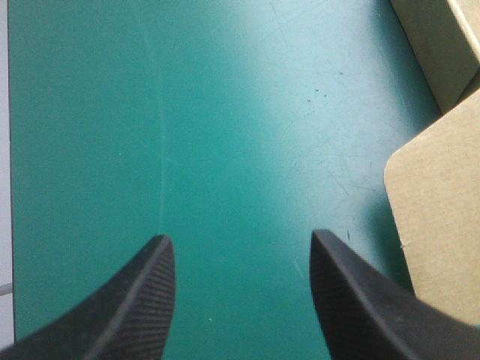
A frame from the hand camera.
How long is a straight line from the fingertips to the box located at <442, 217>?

6.9 in.

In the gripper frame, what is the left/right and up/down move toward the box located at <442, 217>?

5.1 in right and 1.8 in down.

